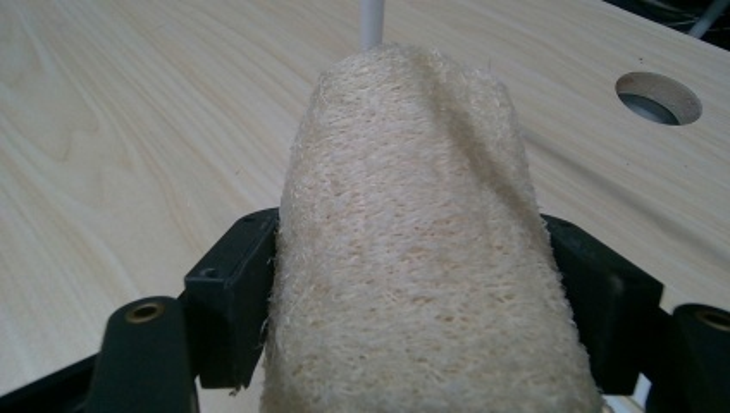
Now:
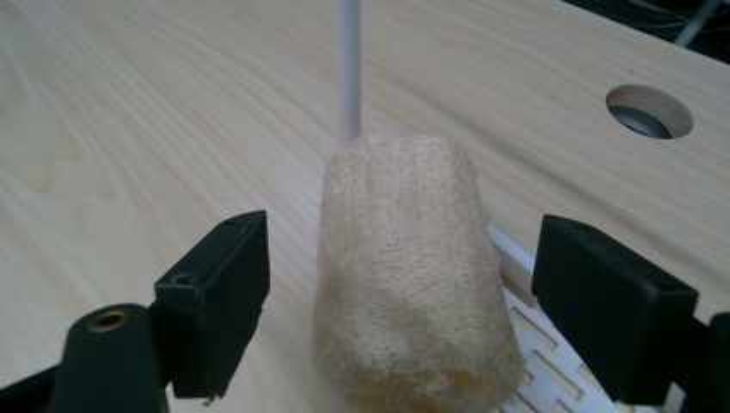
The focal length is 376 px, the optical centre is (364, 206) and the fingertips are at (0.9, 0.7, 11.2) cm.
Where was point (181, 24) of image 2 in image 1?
[197, 4]
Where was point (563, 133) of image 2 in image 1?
[573, 117]
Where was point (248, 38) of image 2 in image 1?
[263, 19]
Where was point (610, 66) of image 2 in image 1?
[620, 54]
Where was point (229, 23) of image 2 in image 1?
[244, 3]
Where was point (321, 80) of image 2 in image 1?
[334, 60]
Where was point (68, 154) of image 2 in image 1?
[85, 125]
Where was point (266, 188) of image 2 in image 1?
[280, 162]
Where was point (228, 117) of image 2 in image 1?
[242, 94]
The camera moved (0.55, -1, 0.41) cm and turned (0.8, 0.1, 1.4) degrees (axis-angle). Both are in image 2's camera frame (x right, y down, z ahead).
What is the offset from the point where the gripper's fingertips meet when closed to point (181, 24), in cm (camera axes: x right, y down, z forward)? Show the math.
Same point in image 1: (197, 4)
Lens distortion: small, but the parallax is too slight for a reliable depth
Estimated depth ≈ 27.8 cm
Right of the camera ≈ -13.7 cm
Down from the camera ≈ -13.6 cm
Offset = (right, down, depth) - fingertips = (-13.7, -13.6, 27.8) - (0.9, 0.7, 11.2) = (-14.6, -14.3, 16.6) cm
Between the fingers? no
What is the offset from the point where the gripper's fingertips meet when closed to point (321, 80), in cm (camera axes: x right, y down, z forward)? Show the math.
Same point in image 1: (334, 60)
Lens distortion: small
Without the rotation = (334, 60) rotated by (-0.8, -0.1, -1.4) degrees = (330, 67)
Parallax in y = 67 - 80 = -13 px
Pixels from centre = 67 - 206 = -139 px
Depth = (focal length · move down - pixels from centre · move ahead) / parallax = (376 · (-1) - (-139) · 0.41) / (-13) = (-376 - (-56.99)) / (-13) = -319.01 / (-13) = 24.5 cm
Right of the camera = (x - centre x) · depth / focal length = (321 - 364) · 24.5 / 376 = -2.8 cm
Down from the camera = (y - centre y) · depth / focal length = (80 - 206) · 24.5 / 376 = -8.2 cm
Offset = (right, down, depth) - fingertips = (-2.8, -8.2, 24.5) - (0.9, 0.7, 11.2) = (-3.7, -8.9, 13.3) cm
Between the fingers? no
